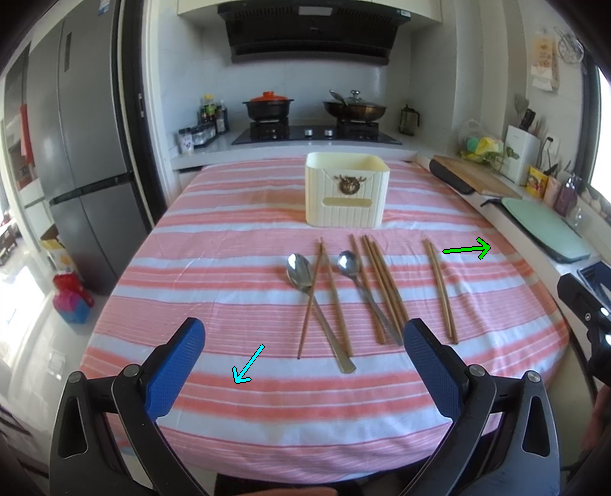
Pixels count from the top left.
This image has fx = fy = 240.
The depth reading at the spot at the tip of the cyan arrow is 23 cm.
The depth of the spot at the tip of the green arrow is 42 cm.
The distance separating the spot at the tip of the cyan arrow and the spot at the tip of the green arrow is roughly 56 cm.
